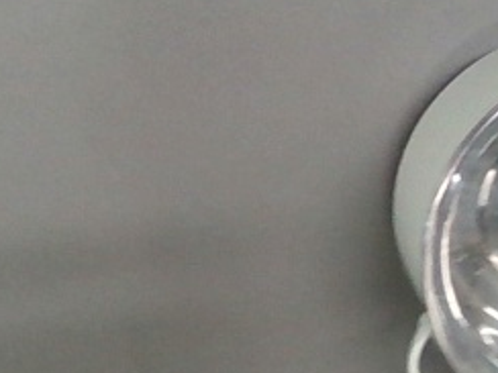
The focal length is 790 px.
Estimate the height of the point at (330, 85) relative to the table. Its height is 0.0 in.
